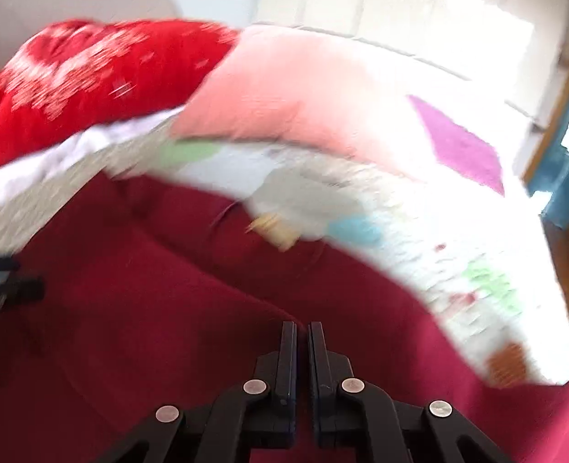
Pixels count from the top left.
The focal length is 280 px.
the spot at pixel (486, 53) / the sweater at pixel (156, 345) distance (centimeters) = 200.5
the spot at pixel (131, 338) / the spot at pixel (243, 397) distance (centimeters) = 11.9
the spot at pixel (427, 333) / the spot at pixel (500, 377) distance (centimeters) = 9.0
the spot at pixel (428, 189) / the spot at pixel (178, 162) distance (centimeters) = 36.9
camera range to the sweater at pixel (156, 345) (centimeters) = 14.7
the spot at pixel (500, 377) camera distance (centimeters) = 16.4
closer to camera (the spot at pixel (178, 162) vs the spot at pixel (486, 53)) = spot at pixel (178, 162)
